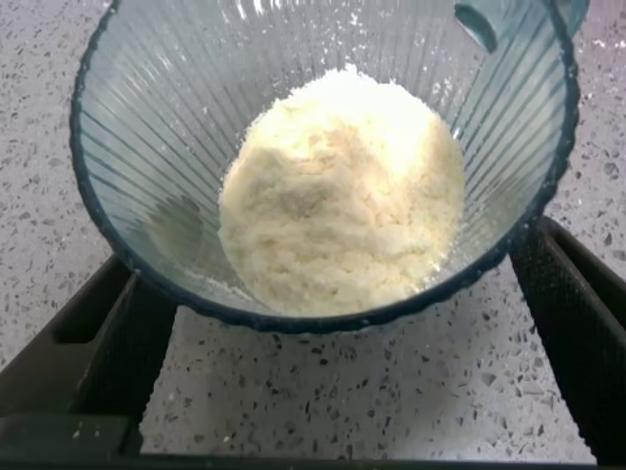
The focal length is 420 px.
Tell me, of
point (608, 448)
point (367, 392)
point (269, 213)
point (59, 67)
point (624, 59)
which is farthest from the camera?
point (59, 67)

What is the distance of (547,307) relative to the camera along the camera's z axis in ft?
0.33

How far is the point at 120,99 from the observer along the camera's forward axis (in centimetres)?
8.8

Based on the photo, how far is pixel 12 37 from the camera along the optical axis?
0.738ft

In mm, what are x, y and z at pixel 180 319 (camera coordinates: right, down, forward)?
(-53, 34, 169)

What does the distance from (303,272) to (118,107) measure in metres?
0.06

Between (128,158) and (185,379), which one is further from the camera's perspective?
(185,379)

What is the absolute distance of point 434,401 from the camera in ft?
0.49

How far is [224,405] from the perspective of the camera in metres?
0.16

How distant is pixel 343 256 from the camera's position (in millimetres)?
117

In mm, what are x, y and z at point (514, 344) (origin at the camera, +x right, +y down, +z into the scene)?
(73, 40, 153)

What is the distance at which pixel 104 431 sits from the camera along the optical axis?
0.204 feet

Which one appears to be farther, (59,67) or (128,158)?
(59,67)

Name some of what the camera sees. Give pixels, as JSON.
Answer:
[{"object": "cup", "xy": [321, 156]}]

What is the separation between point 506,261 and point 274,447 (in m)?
0.11

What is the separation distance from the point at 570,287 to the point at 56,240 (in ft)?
0.64

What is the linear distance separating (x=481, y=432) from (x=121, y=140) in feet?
0.47

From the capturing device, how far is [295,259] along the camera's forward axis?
4.69 inches
